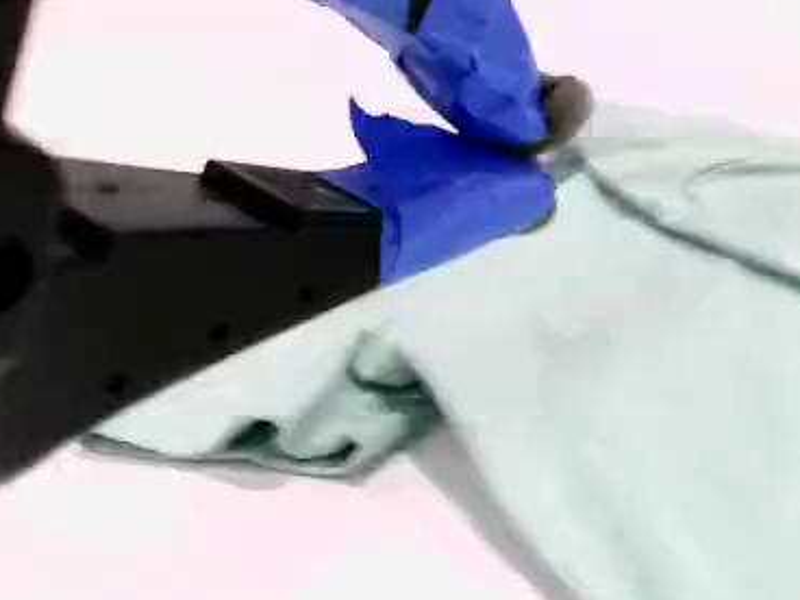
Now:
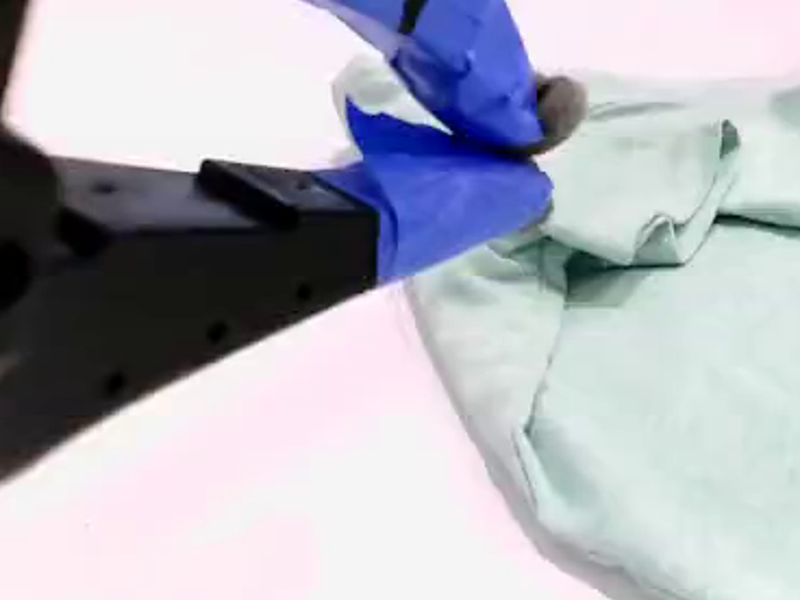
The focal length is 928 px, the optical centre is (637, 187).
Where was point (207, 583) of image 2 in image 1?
out of view
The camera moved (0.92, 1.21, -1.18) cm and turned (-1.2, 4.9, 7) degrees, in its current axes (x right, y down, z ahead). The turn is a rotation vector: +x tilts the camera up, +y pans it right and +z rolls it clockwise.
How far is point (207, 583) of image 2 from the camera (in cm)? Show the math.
Match in image 1: out of view, so can't triangulate
Depth ≈ 15.0 cm
